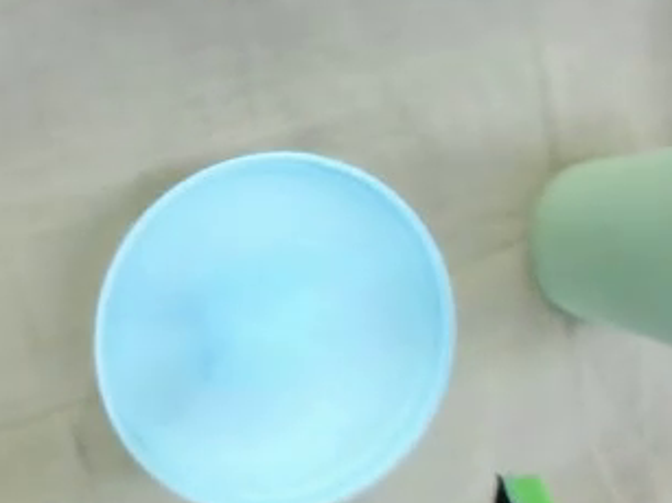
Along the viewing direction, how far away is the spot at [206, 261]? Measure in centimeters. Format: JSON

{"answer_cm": 26}

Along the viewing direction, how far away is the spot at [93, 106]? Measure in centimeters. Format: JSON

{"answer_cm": 26}

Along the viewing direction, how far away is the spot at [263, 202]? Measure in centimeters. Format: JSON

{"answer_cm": 26}

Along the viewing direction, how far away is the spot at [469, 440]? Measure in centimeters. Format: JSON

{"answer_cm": 32}

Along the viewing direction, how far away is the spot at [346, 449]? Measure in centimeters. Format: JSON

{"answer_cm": 27}

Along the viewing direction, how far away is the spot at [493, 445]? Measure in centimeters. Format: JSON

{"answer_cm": 33}

